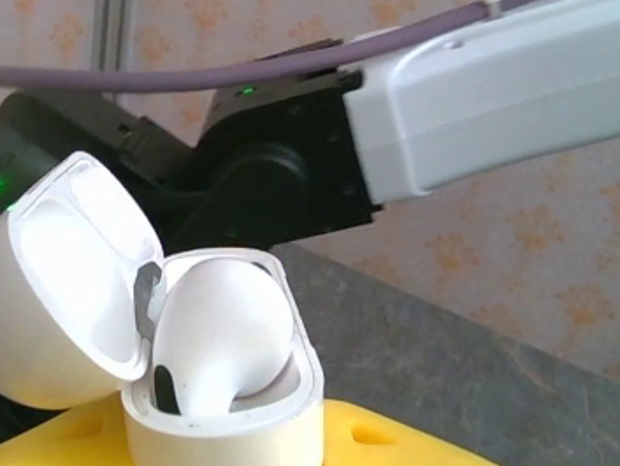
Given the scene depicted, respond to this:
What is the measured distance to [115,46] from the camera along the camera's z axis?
0.838 m

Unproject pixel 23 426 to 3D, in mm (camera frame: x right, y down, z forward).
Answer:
(-124, 84, 292)

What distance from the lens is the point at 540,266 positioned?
29.70 inches

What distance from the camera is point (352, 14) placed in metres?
0.727

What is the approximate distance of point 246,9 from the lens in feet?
2.531

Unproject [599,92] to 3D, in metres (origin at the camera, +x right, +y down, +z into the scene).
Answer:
(0.101, -0.050, 0.252)

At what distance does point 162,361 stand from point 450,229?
0.728 m

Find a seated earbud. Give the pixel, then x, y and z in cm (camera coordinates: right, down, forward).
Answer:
(236, 319), at (-0.7, 0.9, 7.0)

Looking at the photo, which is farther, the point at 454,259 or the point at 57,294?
the point at 454,259

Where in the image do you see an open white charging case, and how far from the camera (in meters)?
(223, 463), 0.064 meters

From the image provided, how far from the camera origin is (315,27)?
0.749m

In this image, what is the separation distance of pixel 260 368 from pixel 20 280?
25mm

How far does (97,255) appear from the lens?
0.240 feet

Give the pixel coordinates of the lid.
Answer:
(48, 287)

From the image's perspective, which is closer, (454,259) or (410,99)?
(410,99)

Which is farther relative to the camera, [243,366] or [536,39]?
[536,39]

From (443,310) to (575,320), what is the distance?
13.7 centimetres

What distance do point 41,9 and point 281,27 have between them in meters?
0.275

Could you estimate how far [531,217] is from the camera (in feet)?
2.418

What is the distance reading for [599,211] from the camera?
70.8 cm
